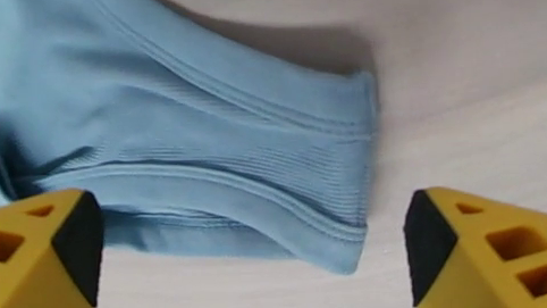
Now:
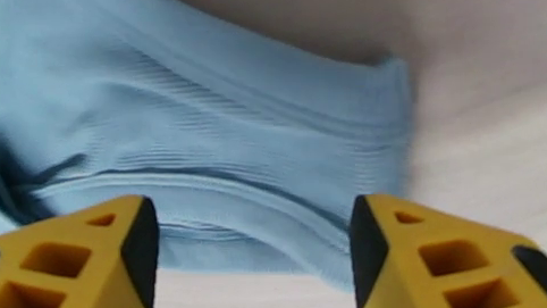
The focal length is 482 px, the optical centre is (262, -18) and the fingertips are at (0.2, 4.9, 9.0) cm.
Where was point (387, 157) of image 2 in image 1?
[358, 149]
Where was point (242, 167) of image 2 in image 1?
[233, 160]
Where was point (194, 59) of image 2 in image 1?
[197, 66]
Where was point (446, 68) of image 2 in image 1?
[407, 81]
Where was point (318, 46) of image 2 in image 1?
[302, 59]
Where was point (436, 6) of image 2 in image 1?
[402, 31]
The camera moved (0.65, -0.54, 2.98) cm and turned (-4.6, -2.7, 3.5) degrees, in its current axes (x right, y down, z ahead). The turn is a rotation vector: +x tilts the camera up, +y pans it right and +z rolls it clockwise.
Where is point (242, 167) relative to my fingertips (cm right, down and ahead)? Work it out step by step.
Same point in image 1: (233, 160)
Lens distortion: small
Without the rotation = (233, 160) rotated by (4.6, 2.7, -3.5) degrees = (266, 118)
Disparity in y = 118 - 167 = -49 px
Pixels from centre = 118 - (-18) = 136 px
Depth = (focal length · move down - pixels from centre · move ahead) / disparity = (482 · (-0.54) - 136 · 2.98) / (-49) = (-260.28 - 405.28) / (-49) = -665.56 / (-49) = 13.6 cm
Right of the camera ≈ -0.6 cm
Down from the camera ≈ 5.5 cm
From the fingertips = (right, down, depth) - fingertips = (-0.6, 5.5, 13.6) - (0.2, 4.9, 9.0) = (-0.8, 0.6, 4.6) cm
Is that point where the fingertips would close? no
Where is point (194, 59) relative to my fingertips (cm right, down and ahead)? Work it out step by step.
Same point in image 1: (197, 66)
Lens distortion: small
Without the rotation = (197, 66) rotated by (4.6, 2.7, -3.5) degrees = (225, 29)
Disparity in x = 225 - 194 = 31 px
Pixels from centre = 225 - 262 = -37 px
Depth = (focal length · move right - pixels from centre · move ahead) / disparity = (482 · 0.65 - (-37) · 2.98) / 31 = (313.3 - (-110.26)) / 31 = 423.56 / 31 = 13.7 cm
Right of the camera = (x - centre x) · depth / focal length = (194 - 262) · 13.7 / 482 = -1.9 cm
Down from the camera = (y - centre y) · depth / focal length = (59 - (-18)) · 13.7 / 482 = 2.2 cm
From the fingertips = (right, down, depth) - fingertips = (-1.9, 2.2, 13.7) - (0.2, 4.9, 9.0) = (-2.1, -2.7, 4.7) cm
Is that point where the fingertips would close? no
